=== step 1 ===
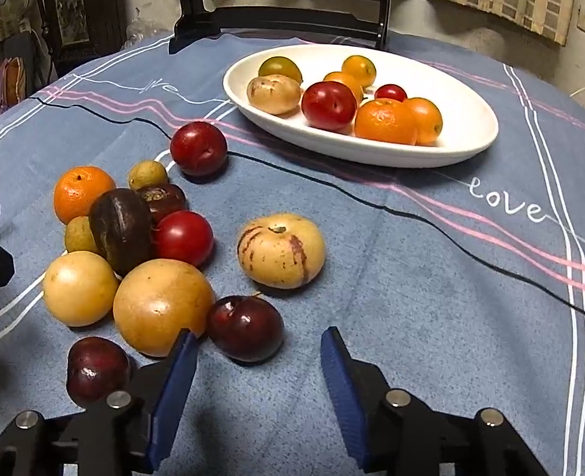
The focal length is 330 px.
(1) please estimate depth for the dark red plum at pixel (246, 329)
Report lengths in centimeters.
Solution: 11.9 centimeters, roughly.
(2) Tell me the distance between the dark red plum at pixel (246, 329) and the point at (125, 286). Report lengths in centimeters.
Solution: It comes to 5.8 centimeters.
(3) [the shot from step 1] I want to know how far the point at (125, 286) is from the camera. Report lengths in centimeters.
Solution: Roughly 12.9 centimeters.
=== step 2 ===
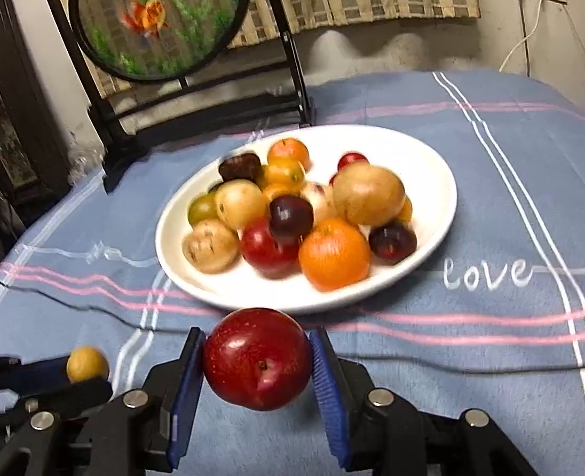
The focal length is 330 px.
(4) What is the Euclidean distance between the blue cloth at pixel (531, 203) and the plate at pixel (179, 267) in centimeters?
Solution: Best guess: 29.6 centimeters.
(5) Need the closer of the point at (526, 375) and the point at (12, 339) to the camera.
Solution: The point at (526, 375) is nearer the lens.
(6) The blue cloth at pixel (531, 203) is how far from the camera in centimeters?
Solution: 22.4 centimeters.
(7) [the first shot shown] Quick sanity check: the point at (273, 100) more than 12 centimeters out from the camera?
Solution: yes
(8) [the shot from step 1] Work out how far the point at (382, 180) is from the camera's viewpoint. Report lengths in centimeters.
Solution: It's roughly 21.8 centimeters from the lens.
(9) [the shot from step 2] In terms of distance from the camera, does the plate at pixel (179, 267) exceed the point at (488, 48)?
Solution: no
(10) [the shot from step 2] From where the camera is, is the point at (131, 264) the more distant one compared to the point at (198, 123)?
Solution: no
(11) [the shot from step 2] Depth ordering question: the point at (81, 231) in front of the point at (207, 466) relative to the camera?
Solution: no
